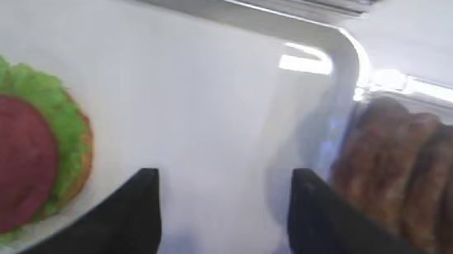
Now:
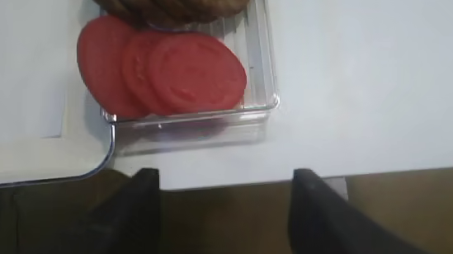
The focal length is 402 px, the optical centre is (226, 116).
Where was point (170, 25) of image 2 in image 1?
out of view
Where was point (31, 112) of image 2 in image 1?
out of view
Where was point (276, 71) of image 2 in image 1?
out of view
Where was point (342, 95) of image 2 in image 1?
out of view
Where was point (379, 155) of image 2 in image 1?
out of view
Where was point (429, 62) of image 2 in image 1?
out of view
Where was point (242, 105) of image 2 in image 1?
out of view
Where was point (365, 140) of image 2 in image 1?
out of view
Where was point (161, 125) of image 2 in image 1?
out of view
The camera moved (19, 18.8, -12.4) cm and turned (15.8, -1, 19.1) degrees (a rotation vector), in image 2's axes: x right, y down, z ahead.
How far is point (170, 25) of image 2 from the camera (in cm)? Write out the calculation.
Same point in image 1: out of view, so can't triangulate
Depth ≈ 33.0 cm
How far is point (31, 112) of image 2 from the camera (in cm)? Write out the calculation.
Same point in image 1: out of view, so can't triangulate
Depth ≈ 35.3 cm
